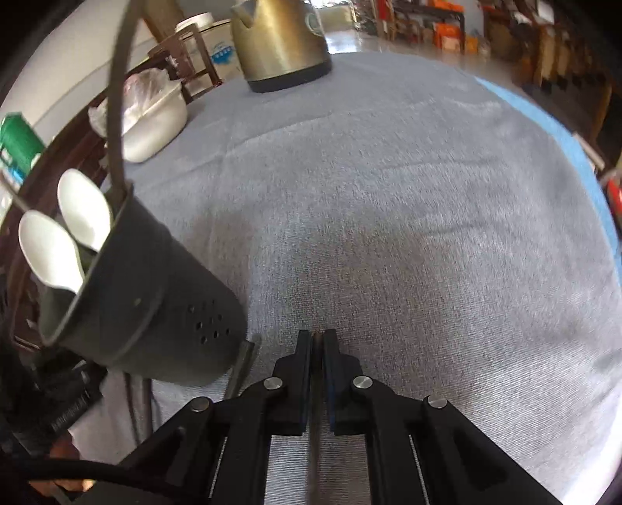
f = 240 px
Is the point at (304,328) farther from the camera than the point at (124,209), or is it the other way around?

That would be the point at (304,328).

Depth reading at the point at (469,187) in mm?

It's 143 millimeters away.

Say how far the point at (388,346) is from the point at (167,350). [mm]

Around 105 millimeters.

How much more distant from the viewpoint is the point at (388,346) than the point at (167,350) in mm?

By about 34 millimeters.

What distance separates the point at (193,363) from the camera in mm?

Maybe 98 millimeters.

